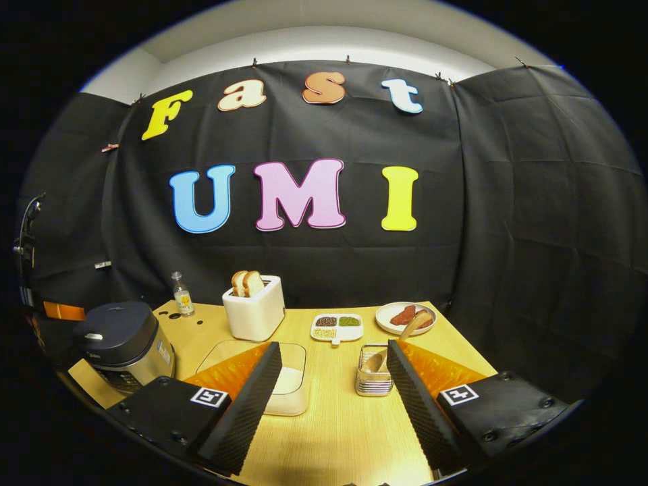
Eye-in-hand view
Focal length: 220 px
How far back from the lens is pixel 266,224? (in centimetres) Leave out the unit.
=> 84.2
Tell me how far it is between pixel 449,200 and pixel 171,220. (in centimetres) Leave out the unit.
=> 127.2
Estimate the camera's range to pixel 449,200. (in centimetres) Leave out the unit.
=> 90.0
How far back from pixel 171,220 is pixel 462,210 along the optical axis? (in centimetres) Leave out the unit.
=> 15.1
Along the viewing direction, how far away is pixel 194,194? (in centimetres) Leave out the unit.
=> 77.4
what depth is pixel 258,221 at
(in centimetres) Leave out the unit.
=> 83.6
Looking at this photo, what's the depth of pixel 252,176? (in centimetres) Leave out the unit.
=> 80.6
